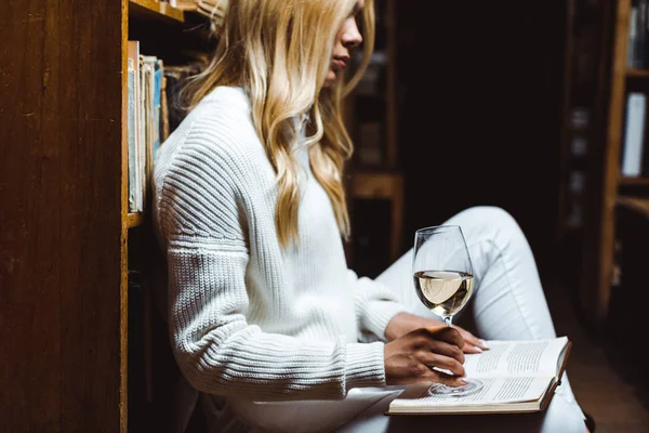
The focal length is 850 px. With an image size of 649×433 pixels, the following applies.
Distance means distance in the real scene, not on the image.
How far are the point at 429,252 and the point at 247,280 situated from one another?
284 mm

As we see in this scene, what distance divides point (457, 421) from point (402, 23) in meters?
4.60

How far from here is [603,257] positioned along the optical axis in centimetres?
300

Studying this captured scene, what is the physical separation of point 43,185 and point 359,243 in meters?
3.35

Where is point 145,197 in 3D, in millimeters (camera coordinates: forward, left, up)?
(1290, 271, 29)

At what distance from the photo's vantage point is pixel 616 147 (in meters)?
2.92

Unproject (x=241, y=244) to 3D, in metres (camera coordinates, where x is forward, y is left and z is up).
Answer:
(1.21, 0.12, -0.04)

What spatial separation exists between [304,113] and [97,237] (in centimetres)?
42

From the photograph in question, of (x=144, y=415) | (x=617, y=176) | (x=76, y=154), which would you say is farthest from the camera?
(x=617, y=176)

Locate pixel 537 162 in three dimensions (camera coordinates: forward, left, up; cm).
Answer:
(541, -135, 34)

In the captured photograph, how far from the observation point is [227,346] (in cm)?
116

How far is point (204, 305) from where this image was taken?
1.17m

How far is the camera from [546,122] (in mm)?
5402

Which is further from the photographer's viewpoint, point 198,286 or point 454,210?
point 454,210

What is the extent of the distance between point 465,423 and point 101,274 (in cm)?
54

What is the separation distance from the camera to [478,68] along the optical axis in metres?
5.46

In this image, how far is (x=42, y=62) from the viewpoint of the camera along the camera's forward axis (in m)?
1.12

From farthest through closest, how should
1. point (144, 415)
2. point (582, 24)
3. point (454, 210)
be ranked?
1. point (454, 210)
2. point (582, 24)
3. point (144, 415)

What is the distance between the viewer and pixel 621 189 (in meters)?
3.15

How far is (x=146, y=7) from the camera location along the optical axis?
1.25 m

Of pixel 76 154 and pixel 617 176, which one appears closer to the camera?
pixel 76 154

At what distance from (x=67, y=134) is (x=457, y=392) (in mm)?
636

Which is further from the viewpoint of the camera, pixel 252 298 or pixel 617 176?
pixel 617 176
